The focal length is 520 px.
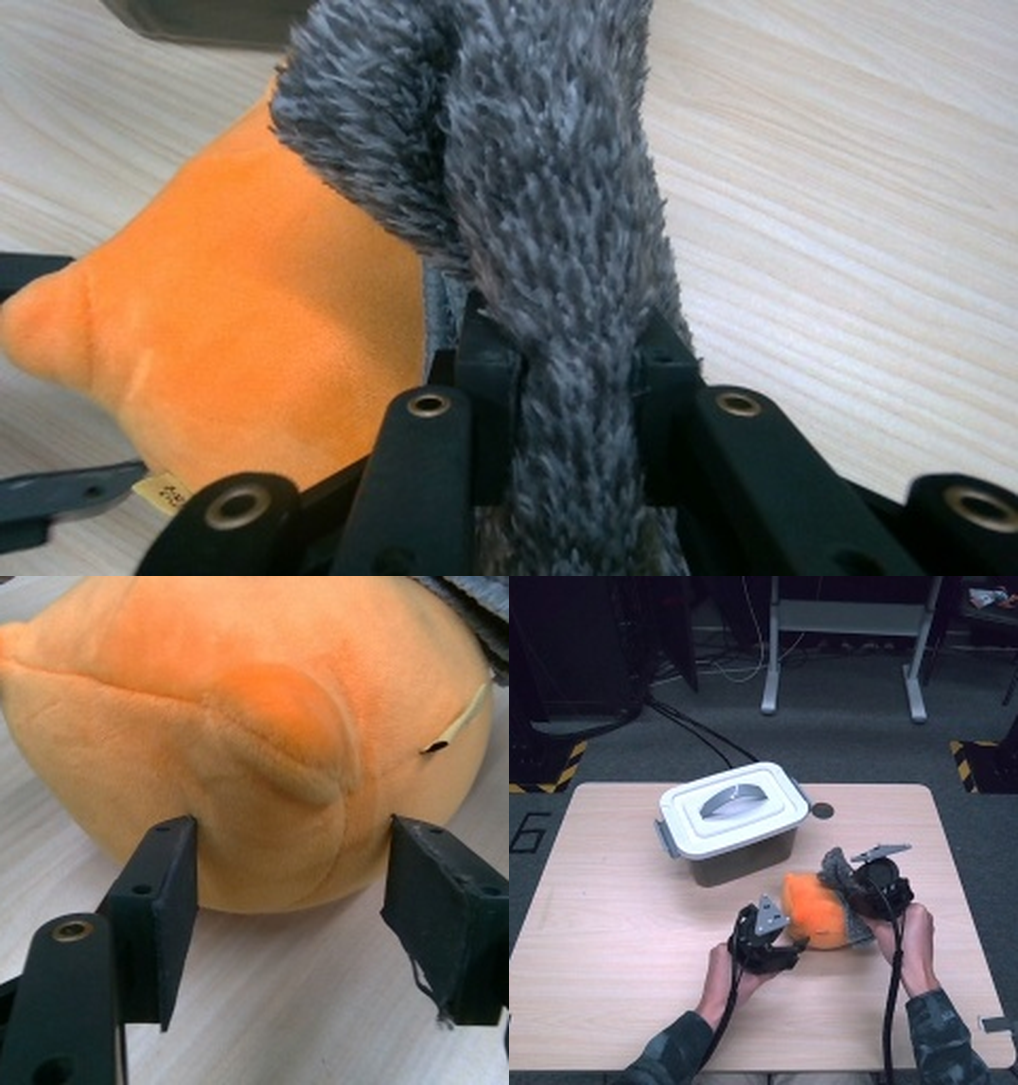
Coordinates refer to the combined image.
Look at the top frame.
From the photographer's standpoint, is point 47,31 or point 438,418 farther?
point 47,31

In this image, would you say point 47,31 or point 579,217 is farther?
point 47,31

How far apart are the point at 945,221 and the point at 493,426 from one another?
0.851ft

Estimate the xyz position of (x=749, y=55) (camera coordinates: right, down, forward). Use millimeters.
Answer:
(125, -120, 265)

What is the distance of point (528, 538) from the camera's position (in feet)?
0.240

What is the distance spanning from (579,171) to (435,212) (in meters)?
0.027

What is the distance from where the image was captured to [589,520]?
0.237ft

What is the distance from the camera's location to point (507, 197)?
0.240 feet

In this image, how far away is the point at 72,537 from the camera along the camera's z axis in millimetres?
171

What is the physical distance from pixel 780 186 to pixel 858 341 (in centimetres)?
7.6

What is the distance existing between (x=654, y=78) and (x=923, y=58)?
145 millimetres

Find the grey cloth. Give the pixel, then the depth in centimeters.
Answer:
[528, 181], 7.2 centimeters

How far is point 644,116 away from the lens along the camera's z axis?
248 mm

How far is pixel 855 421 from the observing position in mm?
198

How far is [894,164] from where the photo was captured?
0.801ft

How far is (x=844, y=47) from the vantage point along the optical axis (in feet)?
0.885

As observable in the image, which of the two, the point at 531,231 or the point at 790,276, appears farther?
the point at 790,276

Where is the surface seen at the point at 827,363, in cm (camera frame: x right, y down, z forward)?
(12.7, 2.9, 20.6)
